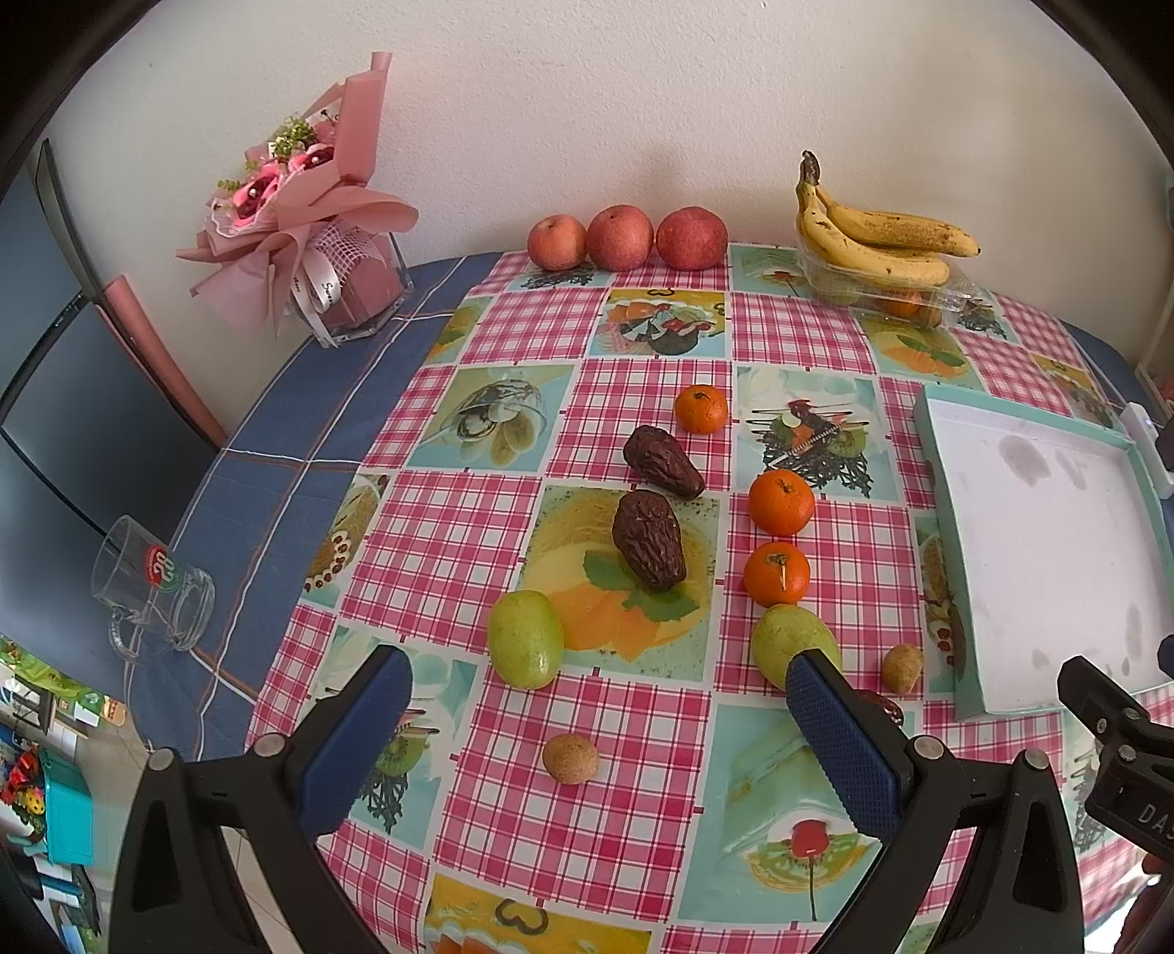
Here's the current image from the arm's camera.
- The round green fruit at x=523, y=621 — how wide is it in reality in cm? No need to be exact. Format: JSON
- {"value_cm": 4}
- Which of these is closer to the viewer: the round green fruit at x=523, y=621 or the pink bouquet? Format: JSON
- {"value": "round green fruit"}
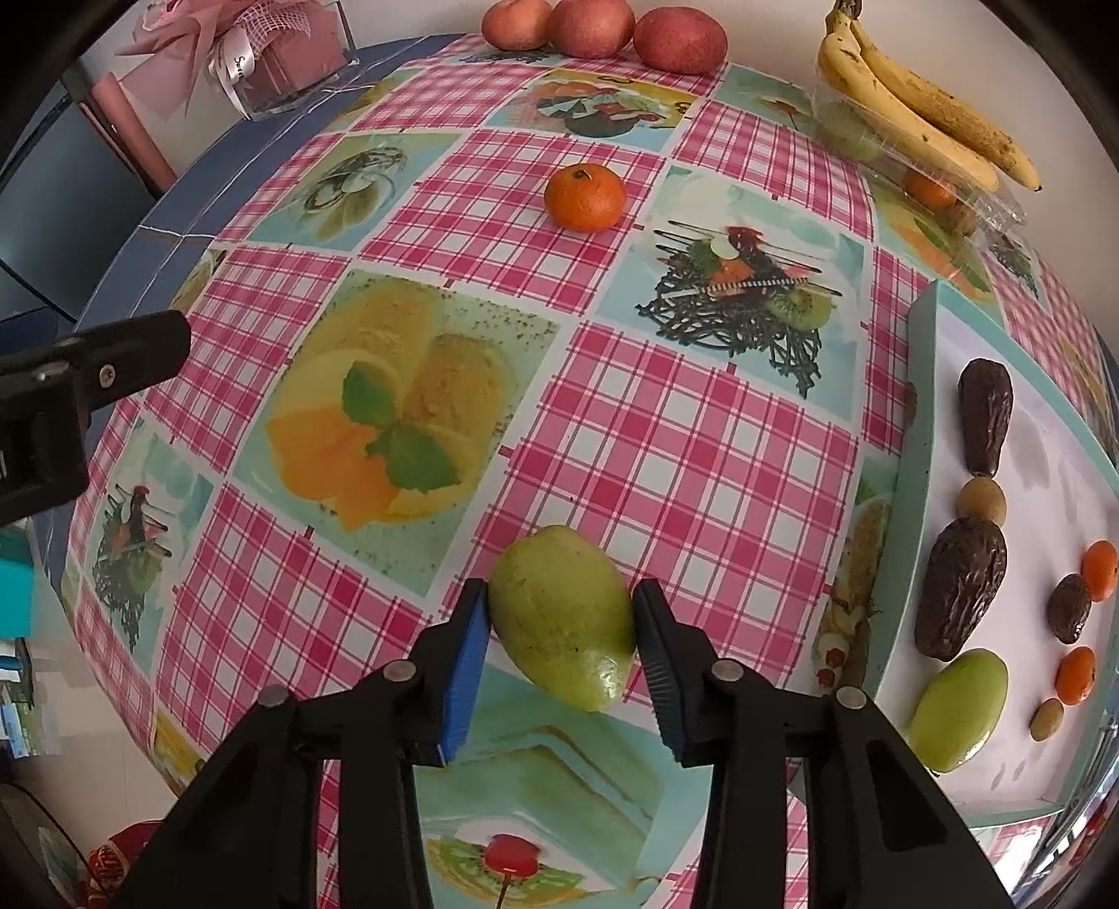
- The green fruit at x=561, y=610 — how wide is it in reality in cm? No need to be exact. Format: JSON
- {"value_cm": 4}
